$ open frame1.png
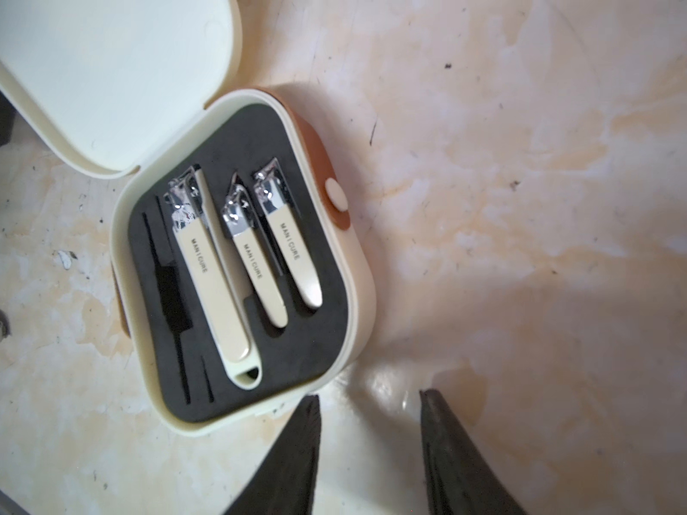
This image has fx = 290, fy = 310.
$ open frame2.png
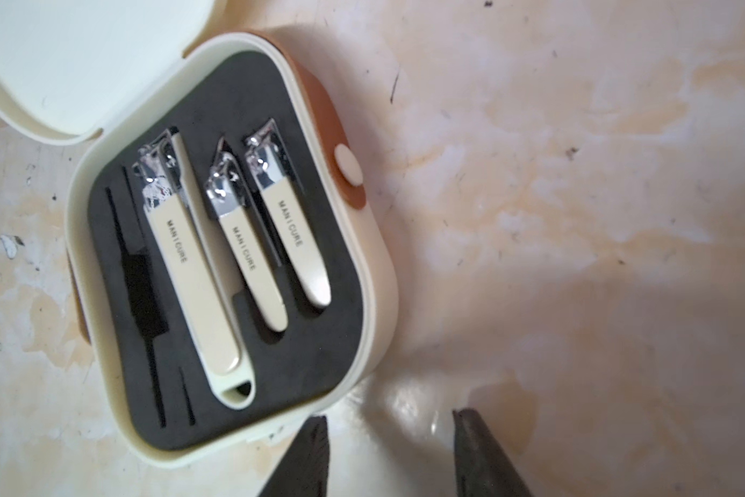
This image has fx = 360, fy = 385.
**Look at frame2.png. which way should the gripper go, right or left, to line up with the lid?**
left

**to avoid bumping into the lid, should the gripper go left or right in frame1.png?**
right

